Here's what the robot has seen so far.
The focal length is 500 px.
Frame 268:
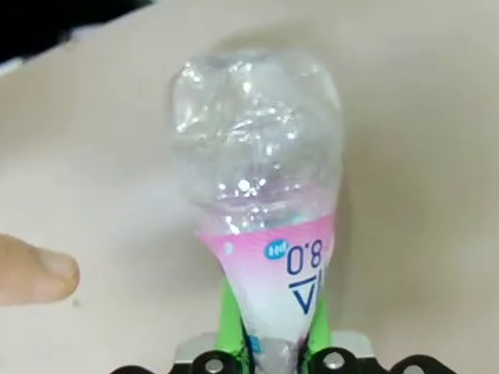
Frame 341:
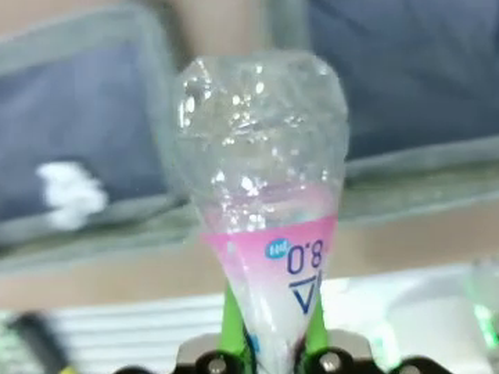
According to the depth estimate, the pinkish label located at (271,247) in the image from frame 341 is 110 mm from the camera.
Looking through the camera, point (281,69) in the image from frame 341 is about 110 mm away.
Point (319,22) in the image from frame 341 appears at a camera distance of 434 mm.
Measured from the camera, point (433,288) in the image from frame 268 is 174 mm away.
